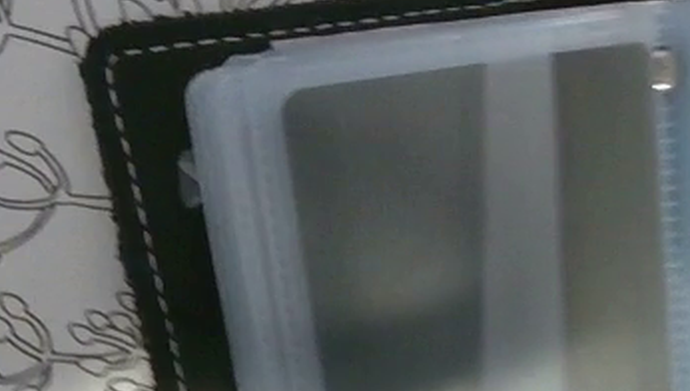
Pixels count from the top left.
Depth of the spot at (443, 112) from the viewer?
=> 110 millimetres
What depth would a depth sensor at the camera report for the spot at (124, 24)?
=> 112 millimetres
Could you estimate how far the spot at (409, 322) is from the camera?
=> 113 millimetres
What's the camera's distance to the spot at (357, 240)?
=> 110 millimetres
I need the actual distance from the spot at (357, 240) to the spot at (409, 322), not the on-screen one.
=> 13 millimetres
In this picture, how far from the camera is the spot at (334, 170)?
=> 108 millimetres
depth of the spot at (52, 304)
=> 115 millimetres
